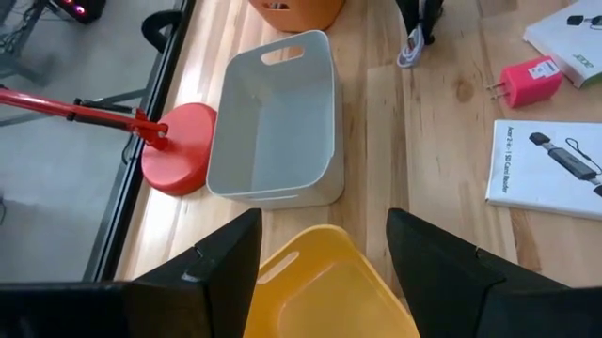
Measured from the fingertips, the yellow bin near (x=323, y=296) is two hundred twenty-nine millimetres away.
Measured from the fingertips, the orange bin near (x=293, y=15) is four hundred fourteen millimetres away.
